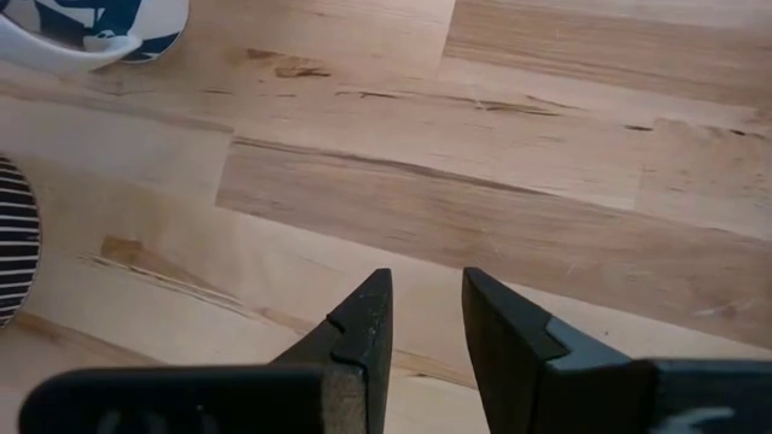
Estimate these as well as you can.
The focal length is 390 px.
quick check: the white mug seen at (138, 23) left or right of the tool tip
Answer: Left
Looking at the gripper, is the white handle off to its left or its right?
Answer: Left
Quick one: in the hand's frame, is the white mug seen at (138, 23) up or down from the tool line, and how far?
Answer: Up: 0.079m
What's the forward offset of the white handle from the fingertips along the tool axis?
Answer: Around 0.063m
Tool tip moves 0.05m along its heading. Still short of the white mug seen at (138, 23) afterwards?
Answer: Yes
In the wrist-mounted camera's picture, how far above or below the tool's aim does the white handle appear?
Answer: Up: 0.064m
